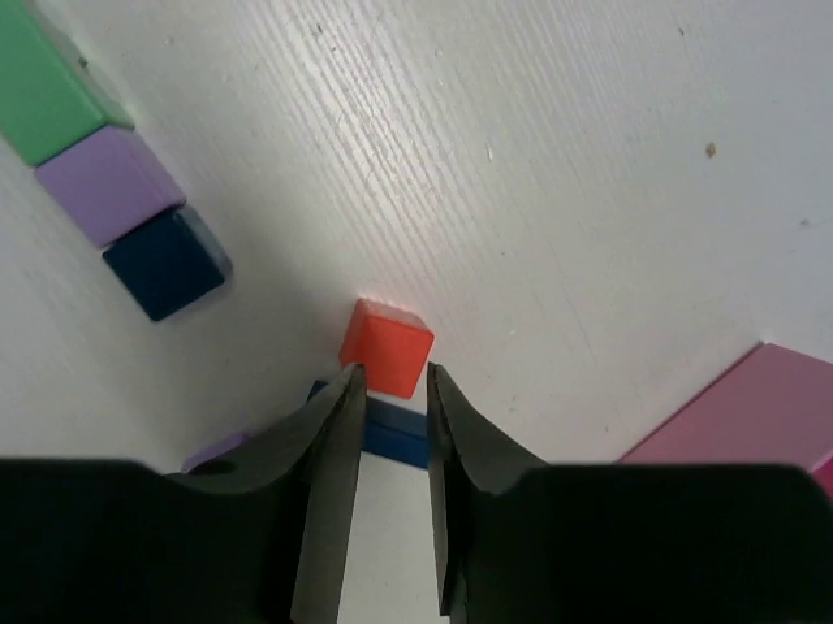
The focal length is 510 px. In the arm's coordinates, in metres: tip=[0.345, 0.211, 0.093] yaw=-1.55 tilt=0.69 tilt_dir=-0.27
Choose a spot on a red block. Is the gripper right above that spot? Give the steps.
Red block: pixel (388, 338)
Where the gripper would land: (370, 332)
Offset right in the image ≈ 0.008 m
Offset up in the image ≈ -0.002 m
Image right, in the arm's axes = (cos(yaw), sin(yaw)) = (cos(-1.55), sin(-1.55)) = (0.021, -1.000)
Image up, in the arm's axes = (-sin(yaw), cos(yaw)) = (1.000, 0.021)
Move = offset right · image right + offset up · image up = 0.008 · (0.021, -1.000) + (-0.002) · (1.000, 0.021) = (-0.002, -0.008) m
New position = tip + move = (0.345, 0.211) + (-0.002, -0.008) = (0.343, 0.203) m
Length of the move = √((-0.002)² + (-0.008)²) = 0.008 m
Lined up (within 0.02 m)? 0.008 < 0.02, so yes
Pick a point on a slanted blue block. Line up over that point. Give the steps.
Slanted blue block: pixel (395, 429)
Where the gripper would land: (370, 332)
Offset right in the image ≈ 0.010 m
Offset up in the image ≈ -0.042 m
Image right, in the arm's axes = (cos(yaw), sin(yaw)) = (cos(-1.55), sin(-1.55)) = (0.021, -1.000)
Image up, in the arm's axes = (-sin(yaw), cos(yaw)) = (1.000, 0.021)
Move = offset right · image right + offset up · image up = 0.010 · (0.021, -1.000) + (-0.042) · (1.000, 0.021) = (-0.042, -0.011) m
New position = tip + move = (0.345, 0.211) + (-0.042, -0.011) = (0.303, 0.200) m
Length of the move = √((-0.042)² + (-0.011)²) = 0.043 m
Lined up before moving (within 0.02 m)? 0.043 ≥ 0.02, so no
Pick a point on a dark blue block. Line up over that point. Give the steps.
Dark blue block: pixel (169, 260)
Where the gripper would land: (370, 332)
Offset right in the image ≈ -0.068 m
Offset up in the image ≈ 0.030 m
Image right, in the arm's axes = (cos(yaw), sin(yaw)) = (cos(-1.55), sin(-1.55)) = (0.021, -1.000)
Image up, in the arm's axes = (-sin(yaw), cos(yaw)) = (1.000, 0.021)
Move = offset right · image right + offset up · image up = -0.068 · (0.021, -1.000) + 0.030 · (1.000, 0.021) = (0.029, 0.069) m
New position = tip + move = (0.345, 0.211) + (0.029, 0.069) = (0.374, 0.280) m
Length of the move = √(0.029² + 0.069²) = 0.075 m
Lined up before moving (within 0.02 m)? 0.075 ≥ 0.02, so no
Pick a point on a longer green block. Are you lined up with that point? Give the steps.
Longer green block: pixel (54, 104)
Where the gripper would land: (370, 332)
Offset right in the image ≈ -0.097 m
Offset up in the image ≈ 0.079 m
Image right, in the arm's axes = (cos(yaw), sin(yaw)) = (cos(-1.55), sin(-1.55)) = (0.021, -1.000)
Image up, in the arm's axes = (-sin(yaw), cos(yaw)) = (1.000, 0.021)
Move = offset right · image right + offset up · image up = -0.097 · (0.021, -1.000) + 0.079 · (1.000, 0.021) = (0.077, 0.099) m
New position = tip + move = (0.345, 0.211) + (0.077, 0.099) = (0.422, 0.310) m
Length of the move = √(0.077² + 0.099²) = 0.125 m
Lined up (within 0.02 m)? 0.125 ≥ 0.02, so no
